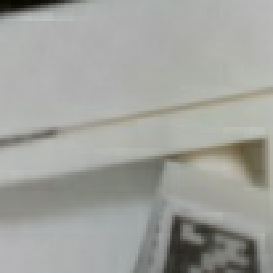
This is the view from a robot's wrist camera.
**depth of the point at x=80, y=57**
approx. 0.123 meters

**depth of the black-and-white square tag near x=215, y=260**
approx. 0.090 meters

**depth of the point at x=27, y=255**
approx. 0.162 meters

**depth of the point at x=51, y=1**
approx. 0.152 meters

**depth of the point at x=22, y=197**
approx. 0.160 meters

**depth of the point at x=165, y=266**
approx. 0.087 meters

